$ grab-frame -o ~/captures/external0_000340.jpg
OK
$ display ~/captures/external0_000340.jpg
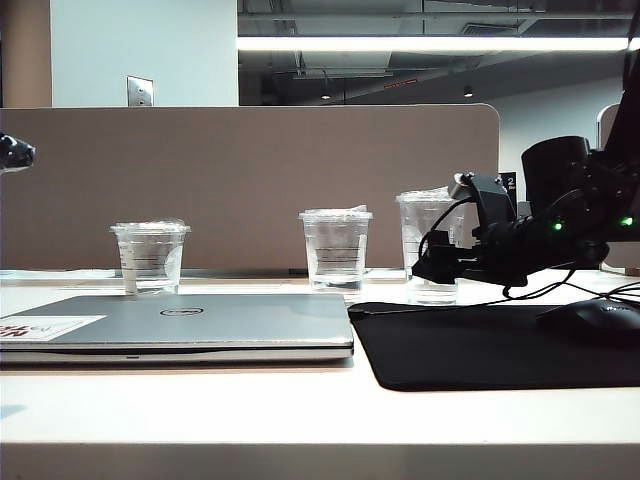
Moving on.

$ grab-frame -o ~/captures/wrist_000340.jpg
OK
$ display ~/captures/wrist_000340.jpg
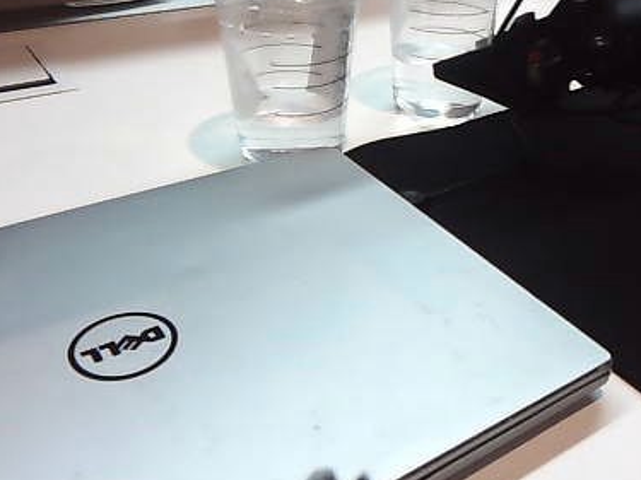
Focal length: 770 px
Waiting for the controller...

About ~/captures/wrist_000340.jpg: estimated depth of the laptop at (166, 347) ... 32.4 cm
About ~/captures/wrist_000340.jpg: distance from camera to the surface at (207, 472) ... 27.1 cm
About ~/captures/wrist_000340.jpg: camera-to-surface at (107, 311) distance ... 34.4 cm
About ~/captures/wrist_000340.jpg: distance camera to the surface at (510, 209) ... 44.2 cm
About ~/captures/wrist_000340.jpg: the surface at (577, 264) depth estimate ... 39.6 cm
